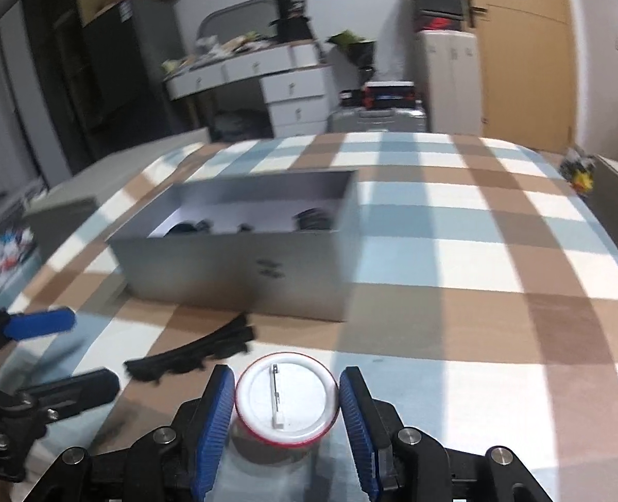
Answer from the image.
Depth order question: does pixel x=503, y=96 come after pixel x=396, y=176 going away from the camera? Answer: Yep.
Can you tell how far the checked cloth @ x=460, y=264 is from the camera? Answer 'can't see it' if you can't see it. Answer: Roughly 22.3 cm.
